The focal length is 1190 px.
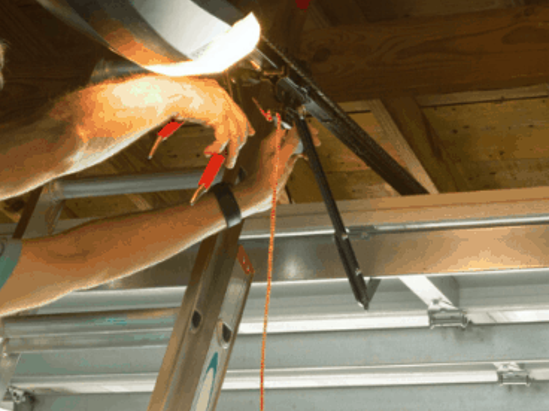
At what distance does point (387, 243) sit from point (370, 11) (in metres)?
0.94

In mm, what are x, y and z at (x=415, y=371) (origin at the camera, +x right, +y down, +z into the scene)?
(398, 469, 3326)

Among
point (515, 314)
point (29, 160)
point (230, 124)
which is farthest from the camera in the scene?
point (515, 314)

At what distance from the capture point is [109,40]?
1676mm

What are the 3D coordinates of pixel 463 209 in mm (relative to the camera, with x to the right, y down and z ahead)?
(400, 8, 2505)

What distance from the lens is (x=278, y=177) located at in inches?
84.5

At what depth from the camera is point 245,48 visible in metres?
1.75

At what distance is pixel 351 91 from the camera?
2.87 m

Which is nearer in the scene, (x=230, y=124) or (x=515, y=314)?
(x=230, y=124)

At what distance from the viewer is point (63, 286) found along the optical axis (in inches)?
77.8

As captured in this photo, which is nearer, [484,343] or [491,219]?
[491,219]

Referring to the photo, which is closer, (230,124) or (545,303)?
(230,124)

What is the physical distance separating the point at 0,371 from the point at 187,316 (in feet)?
1.81

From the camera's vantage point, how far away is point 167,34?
64.1 inches

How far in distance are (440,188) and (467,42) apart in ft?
3.62

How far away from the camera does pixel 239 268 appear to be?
2272 mm

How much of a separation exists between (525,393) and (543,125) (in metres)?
0.86

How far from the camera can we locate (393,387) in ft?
11.9

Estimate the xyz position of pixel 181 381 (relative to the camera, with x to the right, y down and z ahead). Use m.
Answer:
(-0.16, 0.30, 2.04)

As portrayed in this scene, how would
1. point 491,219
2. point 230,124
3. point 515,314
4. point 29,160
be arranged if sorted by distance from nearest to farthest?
point 29,160 < point 230,124 < point 491,219 < point 515,314

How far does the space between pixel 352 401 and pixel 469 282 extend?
831 mm

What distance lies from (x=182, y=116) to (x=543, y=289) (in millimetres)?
1409

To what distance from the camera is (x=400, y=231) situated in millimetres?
2555
